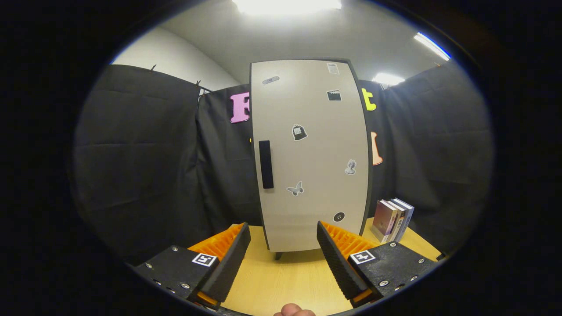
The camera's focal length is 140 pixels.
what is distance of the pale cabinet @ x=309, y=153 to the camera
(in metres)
around 0.399m
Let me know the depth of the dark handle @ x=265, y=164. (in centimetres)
around 39.2cm
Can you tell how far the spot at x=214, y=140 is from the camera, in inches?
around 40.0in
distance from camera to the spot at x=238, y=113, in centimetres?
around 108.7cm
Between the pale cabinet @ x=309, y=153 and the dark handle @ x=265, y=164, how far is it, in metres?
around 0.127m
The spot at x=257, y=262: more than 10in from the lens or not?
yes
